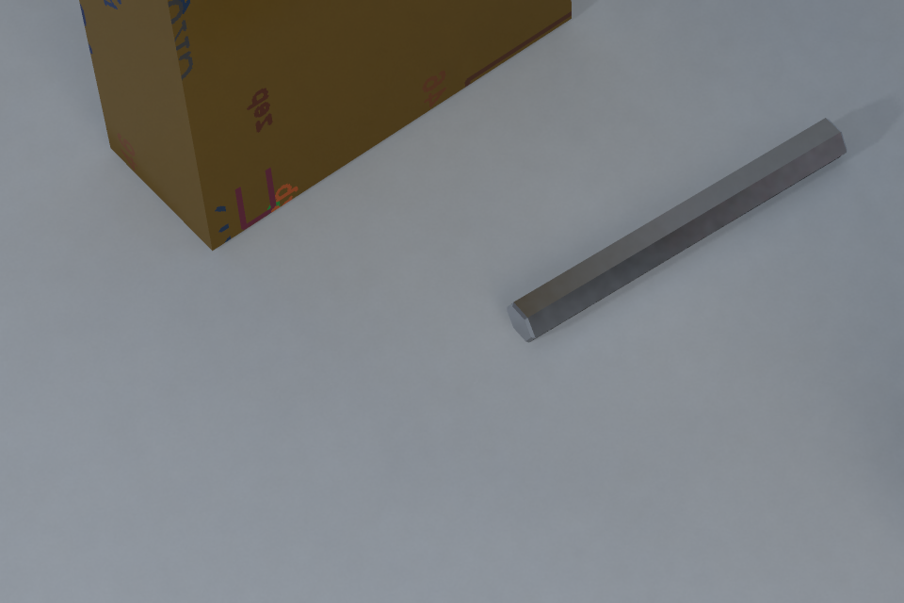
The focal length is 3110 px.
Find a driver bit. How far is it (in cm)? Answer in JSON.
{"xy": [675, 230], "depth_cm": 61.9}
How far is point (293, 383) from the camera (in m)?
0.611
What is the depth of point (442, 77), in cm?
64.6
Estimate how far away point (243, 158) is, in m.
0.618
